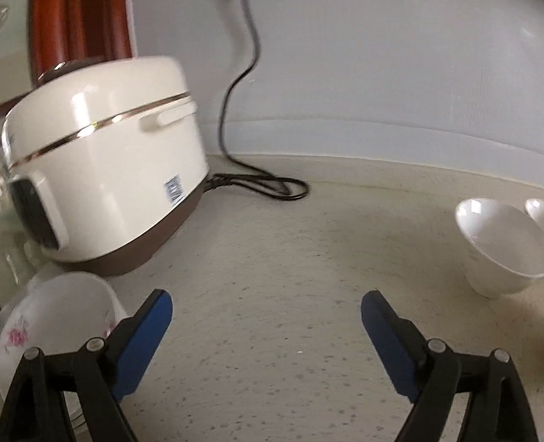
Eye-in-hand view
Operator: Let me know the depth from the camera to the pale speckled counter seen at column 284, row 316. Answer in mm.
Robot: Looks like 200mm.
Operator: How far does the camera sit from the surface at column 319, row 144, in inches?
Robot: It's roughly 14.5in from the lens.
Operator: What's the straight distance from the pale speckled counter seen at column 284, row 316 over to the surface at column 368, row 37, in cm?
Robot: approx 35.0cm
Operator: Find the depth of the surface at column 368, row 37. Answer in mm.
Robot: Maybe 261mm.
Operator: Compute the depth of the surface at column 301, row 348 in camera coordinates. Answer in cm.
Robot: It's about 17.4cm away.
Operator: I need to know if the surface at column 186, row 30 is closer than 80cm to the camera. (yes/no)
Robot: Yes.
